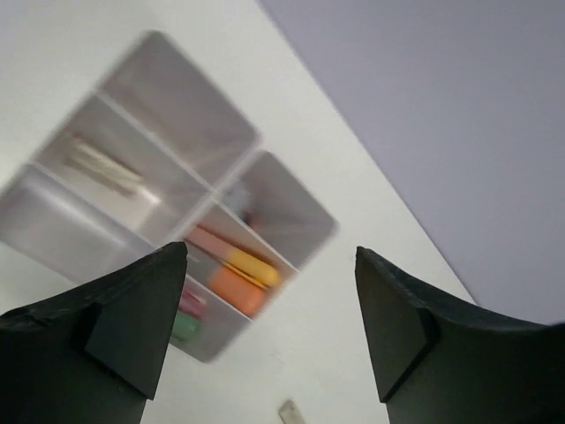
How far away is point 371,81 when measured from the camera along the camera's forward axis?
413 millimetres

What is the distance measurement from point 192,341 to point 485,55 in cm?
38.0

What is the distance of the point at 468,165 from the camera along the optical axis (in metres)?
0.44

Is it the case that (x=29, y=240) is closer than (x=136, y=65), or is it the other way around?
(x=136, y=65)

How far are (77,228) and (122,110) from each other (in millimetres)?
132

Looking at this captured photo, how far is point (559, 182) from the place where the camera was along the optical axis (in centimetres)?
38.8

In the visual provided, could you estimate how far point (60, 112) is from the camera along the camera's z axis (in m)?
0.28

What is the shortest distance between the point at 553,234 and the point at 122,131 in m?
0.52

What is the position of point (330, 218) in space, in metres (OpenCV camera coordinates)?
(0.039, 0.003, 0.279)

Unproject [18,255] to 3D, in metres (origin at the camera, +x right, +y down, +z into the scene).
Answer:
(-0.202, 0.031, 0.262)

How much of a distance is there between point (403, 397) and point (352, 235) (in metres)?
0.40

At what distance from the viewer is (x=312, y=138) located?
0.45 m

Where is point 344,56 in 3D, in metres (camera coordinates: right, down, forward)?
(0.073, -0.186, 0.404)

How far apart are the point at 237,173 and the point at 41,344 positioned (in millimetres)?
185

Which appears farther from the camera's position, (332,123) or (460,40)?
(332,123)

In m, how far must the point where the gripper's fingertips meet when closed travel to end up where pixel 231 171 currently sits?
0.11

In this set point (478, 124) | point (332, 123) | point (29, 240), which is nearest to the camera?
point (29, 240)

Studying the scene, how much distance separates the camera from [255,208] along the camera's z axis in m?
0.33

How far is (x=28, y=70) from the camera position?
0.886ft

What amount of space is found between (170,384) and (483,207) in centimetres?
45.1

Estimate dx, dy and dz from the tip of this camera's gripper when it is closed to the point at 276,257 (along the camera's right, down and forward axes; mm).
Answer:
(2, 17, 124)

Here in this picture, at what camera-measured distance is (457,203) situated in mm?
502

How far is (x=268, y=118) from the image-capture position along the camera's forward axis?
1.339 ft

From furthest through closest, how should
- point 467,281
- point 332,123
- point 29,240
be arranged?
1. point 467,281
2. point 332,123
3. point 29,240

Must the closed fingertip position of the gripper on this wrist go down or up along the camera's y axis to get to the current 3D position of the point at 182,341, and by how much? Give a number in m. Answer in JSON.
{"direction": "down", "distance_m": 0.099}

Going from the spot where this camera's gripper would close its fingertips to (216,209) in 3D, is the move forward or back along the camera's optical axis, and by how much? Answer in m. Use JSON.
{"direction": "forward", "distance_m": 0.099}
